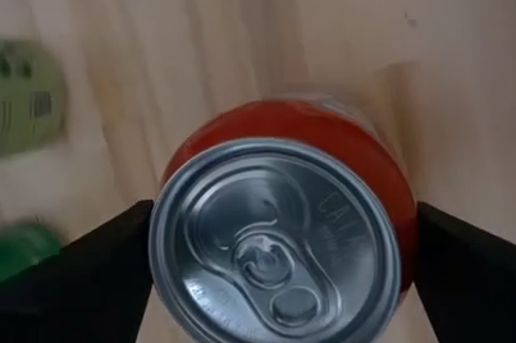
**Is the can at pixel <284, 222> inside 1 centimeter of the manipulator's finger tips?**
nope

